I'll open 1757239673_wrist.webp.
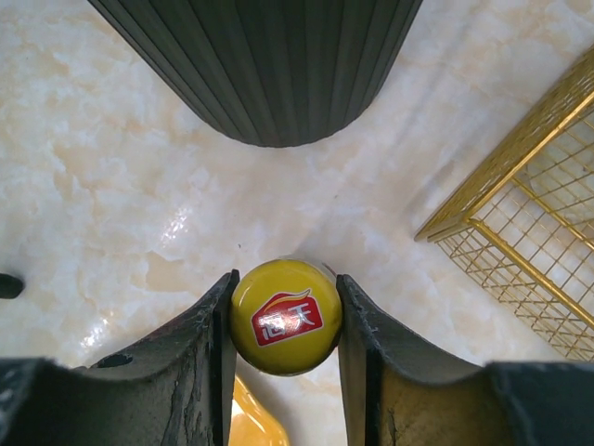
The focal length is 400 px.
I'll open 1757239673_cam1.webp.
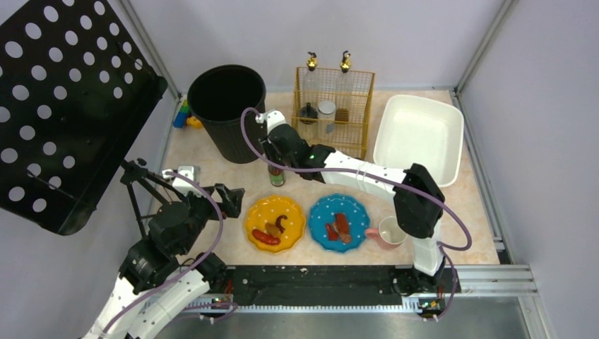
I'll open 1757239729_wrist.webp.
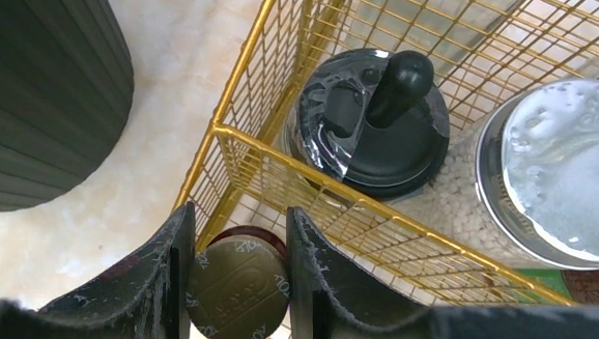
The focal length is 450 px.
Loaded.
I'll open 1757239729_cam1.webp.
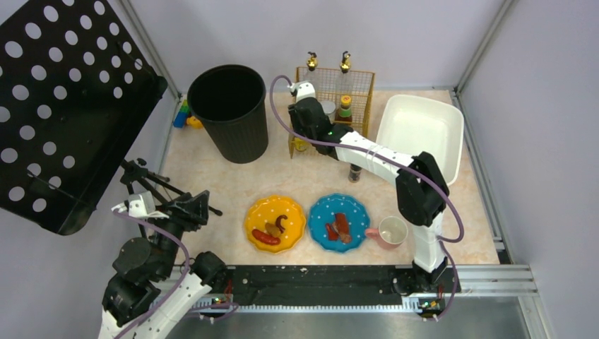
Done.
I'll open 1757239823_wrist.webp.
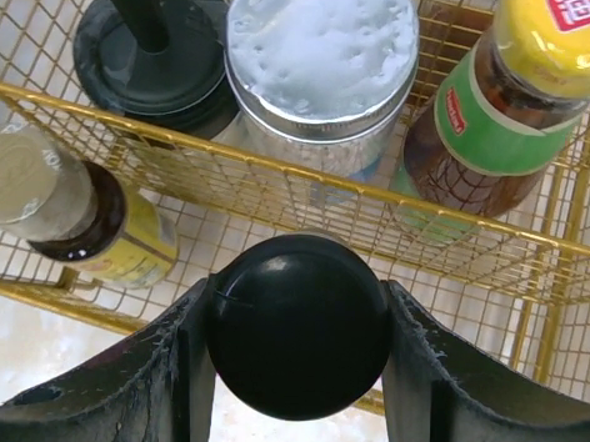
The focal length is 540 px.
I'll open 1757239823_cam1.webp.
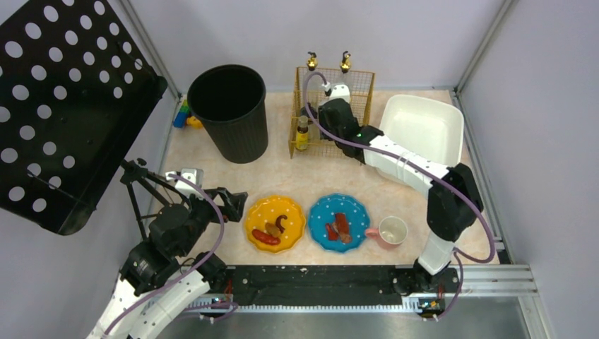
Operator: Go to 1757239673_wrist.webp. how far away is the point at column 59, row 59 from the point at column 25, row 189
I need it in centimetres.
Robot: 11.5
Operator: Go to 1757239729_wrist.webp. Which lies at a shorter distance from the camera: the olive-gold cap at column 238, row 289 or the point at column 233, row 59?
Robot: olive-gold cap at column 238, row 289
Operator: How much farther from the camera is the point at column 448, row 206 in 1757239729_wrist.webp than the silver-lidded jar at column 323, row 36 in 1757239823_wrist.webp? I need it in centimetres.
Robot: 2.5
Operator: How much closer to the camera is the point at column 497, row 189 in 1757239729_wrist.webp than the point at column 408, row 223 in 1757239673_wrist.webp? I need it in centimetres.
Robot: 16.2
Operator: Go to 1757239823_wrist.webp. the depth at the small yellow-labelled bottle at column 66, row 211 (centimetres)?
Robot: 15.7
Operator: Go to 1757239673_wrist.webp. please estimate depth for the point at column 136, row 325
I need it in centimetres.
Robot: 30.3
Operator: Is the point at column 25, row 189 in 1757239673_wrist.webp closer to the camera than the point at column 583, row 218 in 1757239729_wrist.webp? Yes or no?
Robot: No
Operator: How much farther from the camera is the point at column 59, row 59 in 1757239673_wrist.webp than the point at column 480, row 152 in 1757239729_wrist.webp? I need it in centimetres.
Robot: 19.3
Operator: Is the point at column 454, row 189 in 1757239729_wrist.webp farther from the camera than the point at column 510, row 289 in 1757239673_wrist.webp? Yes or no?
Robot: No
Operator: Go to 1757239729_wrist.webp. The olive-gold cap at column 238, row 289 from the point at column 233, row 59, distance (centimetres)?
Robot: 25.2
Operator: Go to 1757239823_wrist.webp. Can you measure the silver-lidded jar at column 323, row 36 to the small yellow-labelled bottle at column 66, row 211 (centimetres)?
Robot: 8.9
